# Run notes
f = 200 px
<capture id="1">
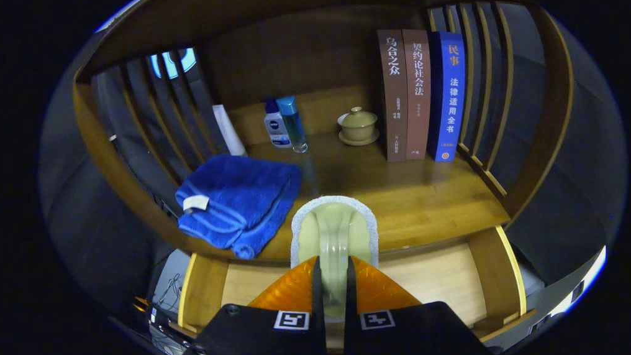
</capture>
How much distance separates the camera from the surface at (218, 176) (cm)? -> 31.5 cm
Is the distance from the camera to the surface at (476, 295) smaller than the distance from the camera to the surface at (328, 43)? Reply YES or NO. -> YES
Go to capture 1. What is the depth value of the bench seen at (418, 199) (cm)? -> 27.0 cm
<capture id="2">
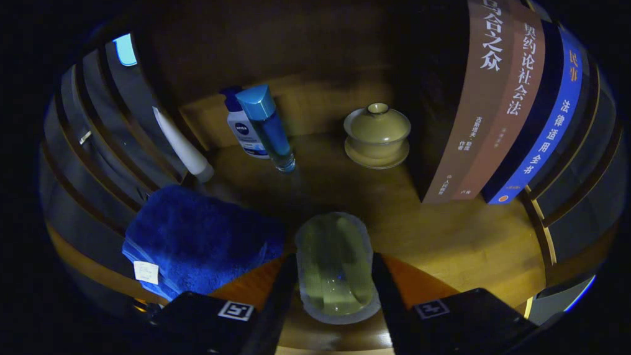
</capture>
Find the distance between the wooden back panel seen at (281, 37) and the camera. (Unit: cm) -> 19.5 cm
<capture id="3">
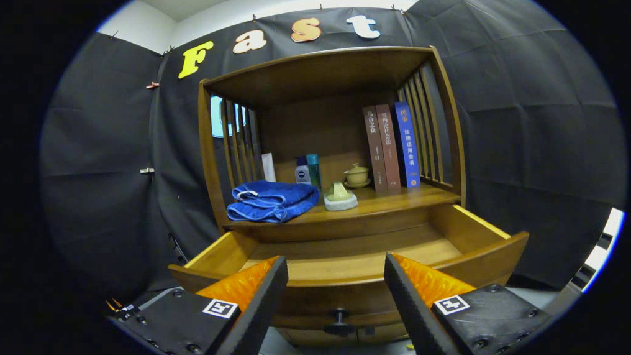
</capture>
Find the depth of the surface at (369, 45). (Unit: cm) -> 98.1 cm
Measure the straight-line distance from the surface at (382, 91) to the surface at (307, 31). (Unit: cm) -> 86.0 cm
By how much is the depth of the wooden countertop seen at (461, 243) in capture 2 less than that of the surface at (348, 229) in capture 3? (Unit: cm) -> 33.2 cm
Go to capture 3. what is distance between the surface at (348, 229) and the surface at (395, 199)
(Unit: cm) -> 14.9 cm
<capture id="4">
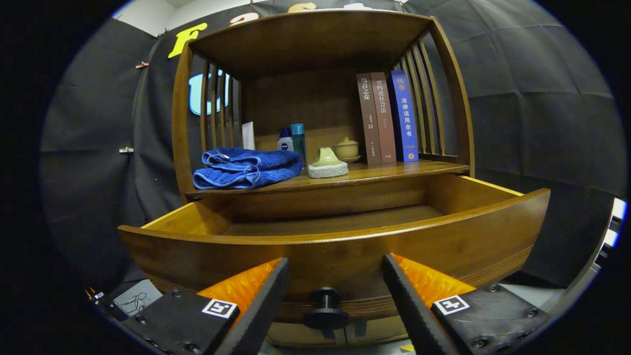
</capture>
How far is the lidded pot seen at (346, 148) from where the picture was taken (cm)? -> 54.4 cm
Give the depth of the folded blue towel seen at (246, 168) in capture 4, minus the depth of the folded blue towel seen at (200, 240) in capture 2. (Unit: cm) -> 17.2 cm
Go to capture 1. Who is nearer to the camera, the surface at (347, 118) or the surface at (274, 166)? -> The surface at (274, 166)
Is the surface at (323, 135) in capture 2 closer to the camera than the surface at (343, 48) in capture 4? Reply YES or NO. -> YES
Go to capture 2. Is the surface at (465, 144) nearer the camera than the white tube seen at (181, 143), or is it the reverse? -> The surface at (465, 144)
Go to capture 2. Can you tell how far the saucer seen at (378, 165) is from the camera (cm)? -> 24.4 cm
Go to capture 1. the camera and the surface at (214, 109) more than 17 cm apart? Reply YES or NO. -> YES
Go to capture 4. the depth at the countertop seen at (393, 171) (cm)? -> 33.3 cm
